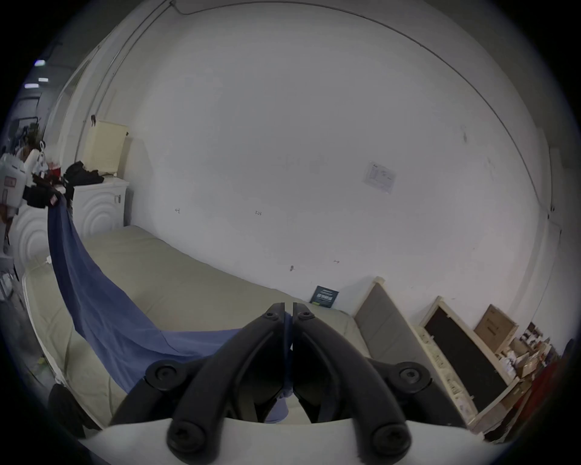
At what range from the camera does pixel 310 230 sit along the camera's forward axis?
1117mm

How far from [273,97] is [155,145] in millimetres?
1076

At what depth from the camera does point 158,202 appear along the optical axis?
1.16 meters

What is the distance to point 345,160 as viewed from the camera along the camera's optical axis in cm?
100.0

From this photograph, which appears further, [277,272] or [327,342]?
[277,272]

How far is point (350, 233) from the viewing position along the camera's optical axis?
3.612 ft

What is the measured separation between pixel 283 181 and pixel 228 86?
0.89m

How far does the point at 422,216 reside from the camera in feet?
3.36

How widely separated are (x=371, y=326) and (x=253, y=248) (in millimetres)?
931

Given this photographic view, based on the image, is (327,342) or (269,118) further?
(269,118)

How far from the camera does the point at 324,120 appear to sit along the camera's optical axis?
0.95 metres

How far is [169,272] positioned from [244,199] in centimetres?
68.0

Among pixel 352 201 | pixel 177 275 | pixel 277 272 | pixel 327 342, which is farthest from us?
pixel 277 272

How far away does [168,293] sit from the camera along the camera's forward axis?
0.71 meters

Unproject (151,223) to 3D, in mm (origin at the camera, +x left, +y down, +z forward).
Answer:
(1237, -82, 1206)

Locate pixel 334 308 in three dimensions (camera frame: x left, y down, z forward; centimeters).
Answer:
(-33.3, 58.1, 120.4)

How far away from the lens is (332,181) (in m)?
1.04

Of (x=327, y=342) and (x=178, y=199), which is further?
(x=178, y=199)

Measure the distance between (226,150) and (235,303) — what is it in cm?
98.6

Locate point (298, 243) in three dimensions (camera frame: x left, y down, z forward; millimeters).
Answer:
(-51, 70, 1142)

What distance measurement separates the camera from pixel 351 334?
35.43 inches

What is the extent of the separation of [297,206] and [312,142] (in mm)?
433

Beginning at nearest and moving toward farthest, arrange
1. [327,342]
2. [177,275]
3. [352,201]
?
1. [327,342]
2. [177,275]
3. [352,201]
